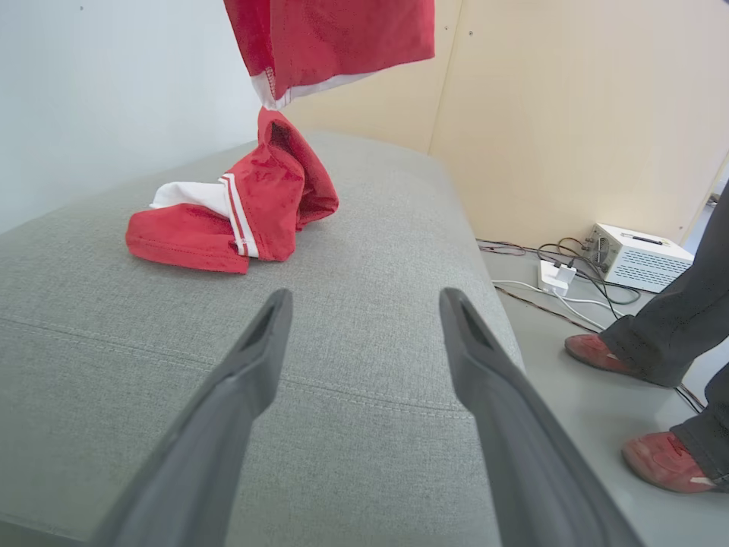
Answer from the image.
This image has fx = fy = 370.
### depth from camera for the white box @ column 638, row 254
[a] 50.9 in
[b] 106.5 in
[a]

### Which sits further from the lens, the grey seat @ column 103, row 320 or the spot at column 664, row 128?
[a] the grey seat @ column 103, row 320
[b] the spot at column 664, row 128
[b]

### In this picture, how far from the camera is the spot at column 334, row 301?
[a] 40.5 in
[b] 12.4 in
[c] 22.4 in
[b]

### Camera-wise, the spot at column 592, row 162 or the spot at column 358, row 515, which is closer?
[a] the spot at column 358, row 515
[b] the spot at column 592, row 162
[a]

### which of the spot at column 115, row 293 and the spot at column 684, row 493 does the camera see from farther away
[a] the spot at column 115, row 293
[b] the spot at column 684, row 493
[b]

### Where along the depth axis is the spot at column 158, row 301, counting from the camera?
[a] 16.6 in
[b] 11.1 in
[b]

